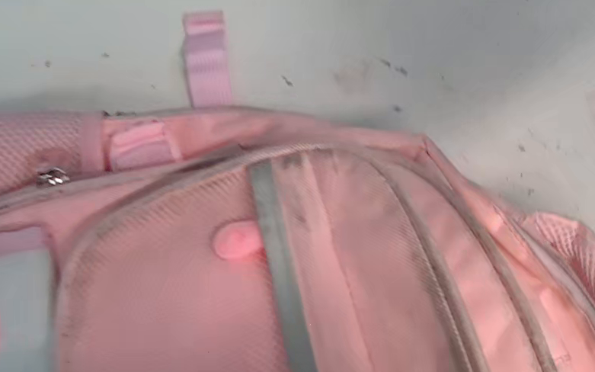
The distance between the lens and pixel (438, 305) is 6.6 inches.
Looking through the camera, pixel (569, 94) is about 14.3 inches away.
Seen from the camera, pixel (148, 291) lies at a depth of 8.6 inches.
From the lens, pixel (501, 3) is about 16.1 inches away.
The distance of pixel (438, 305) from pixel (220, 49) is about 10.6 inches.
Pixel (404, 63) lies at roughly 15.0 inches from the camera.
